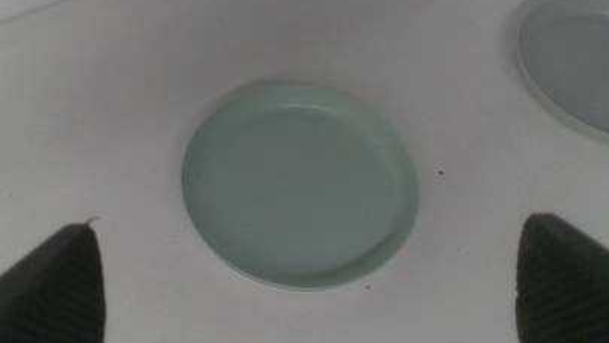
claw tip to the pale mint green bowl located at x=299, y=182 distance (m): 0.423
